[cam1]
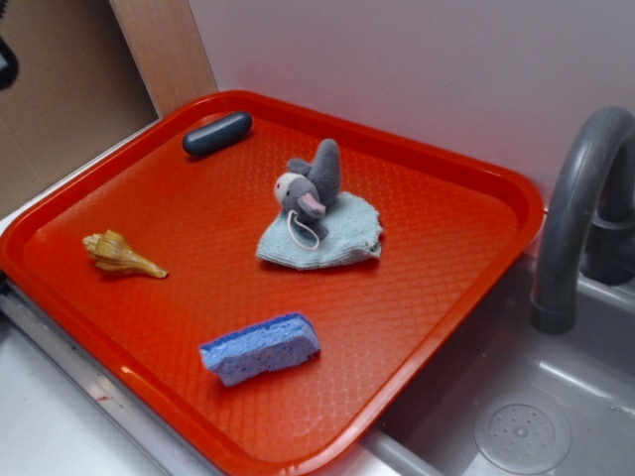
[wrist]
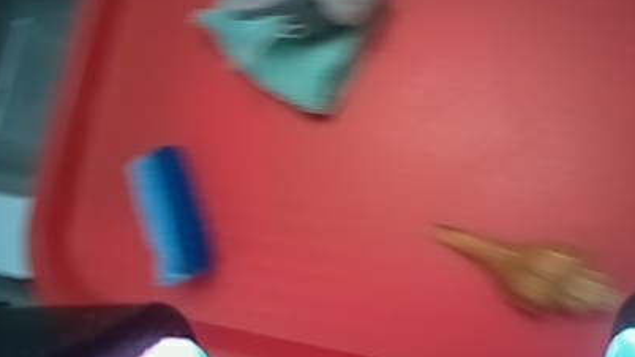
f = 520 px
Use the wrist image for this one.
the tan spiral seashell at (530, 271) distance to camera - 281 mm
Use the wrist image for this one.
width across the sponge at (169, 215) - 32 mm
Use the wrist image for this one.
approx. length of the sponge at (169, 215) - 79 mm
